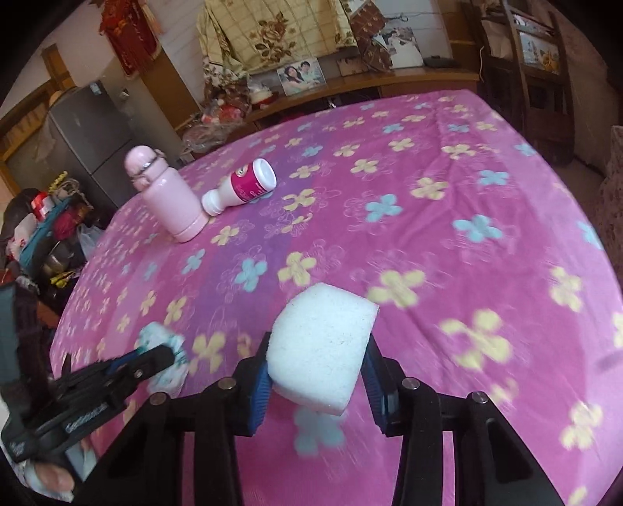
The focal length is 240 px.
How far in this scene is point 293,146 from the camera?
1.346ft

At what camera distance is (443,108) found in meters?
0.335

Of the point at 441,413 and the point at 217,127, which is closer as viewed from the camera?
the point at 441,413

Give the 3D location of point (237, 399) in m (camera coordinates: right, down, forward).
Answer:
(-0.027, 0.043, 0.072)

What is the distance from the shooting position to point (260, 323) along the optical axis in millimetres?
194

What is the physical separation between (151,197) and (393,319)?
1.087 feet

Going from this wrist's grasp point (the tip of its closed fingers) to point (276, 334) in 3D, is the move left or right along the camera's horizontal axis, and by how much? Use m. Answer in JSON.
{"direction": "left", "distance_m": 0.018}

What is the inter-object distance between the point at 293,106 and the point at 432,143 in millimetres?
1179

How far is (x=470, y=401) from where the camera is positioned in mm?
61

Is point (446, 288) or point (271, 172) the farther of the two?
point (271, 172)

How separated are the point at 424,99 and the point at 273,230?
470mm

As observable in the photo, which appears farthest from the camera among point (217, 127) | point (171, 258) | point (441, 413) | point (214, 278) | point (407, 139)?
point (217, 127)

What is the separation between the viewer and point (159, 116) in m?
1.340

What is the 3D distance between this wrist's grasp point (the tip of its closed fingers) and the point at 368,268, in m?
0.083

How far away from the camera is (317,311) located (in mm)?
107

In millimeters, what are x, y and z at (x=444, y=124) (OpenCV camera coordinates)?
(210, -246, 293)

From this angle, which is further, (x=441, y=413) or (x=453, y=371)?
(x=453, y=371)

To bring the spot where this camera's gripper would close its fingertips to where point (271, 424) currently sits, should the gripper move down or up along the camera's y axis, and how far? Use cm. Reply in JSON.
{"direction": "down", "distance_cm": 6.6}

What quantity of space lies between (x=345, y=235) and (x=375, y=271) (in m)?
0.052

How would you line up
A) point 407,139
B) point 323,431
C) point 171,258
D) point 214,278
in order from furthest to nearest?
point 171,258
point 407,139
point 214,278
point 323,431

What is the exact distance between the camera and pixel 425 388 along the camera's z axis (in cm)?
7.1

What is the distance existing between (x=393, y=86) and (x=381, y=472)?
1350 mm

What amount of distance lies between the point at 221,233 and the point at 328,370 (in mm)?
272

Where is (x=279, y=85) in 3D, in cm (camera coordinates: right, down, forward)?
(-22.0, -116.1, 112.1)

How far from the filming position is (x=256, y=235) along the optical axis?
27.0 cm

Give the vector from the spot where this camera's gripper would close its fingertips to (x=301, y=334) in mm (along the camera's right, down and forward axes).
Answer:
(-7, -11, -31)

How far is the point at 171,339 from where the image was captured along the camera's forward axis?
16.8 centimetres
